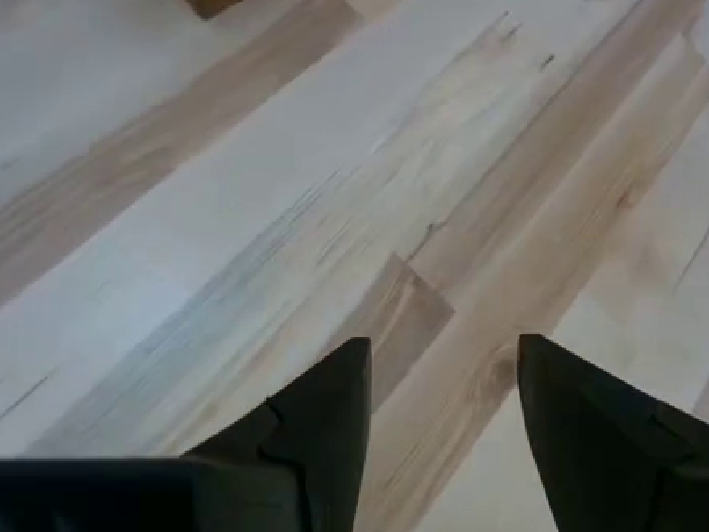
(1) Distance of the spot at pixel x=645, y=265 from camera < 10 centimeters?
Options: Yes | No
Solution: No
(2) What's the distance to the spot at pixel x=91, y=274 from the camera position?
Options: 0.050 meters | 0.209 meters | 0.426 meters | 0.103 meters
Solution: 0.209 meters
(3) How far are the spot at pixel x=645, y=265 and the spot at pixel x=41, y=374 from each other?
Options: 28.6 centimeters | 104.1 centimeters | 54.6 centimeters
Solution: 28.6 centimeters
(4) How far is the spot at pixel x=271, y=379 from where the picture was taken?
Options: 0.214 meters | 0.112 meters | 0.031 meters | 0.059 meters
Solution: 0.214 meters
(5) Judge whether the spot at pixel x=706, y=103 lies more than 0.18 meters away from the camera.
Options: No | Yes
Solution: Yes
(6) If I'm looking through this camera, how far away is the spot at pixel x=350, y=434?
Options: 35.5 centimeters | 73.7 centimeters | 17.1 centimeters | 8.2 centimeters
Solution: 8.2 centimeters
